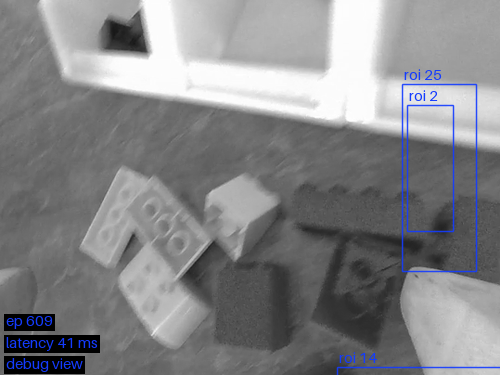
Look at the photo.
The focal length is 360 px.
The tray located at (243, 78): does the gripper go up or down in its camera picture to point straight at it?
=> Up, in the camera frame.
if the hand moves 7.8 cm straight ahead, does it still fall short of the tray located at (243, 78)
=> Yes.
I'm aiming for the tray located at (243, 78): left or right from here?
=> From what I can see, right.
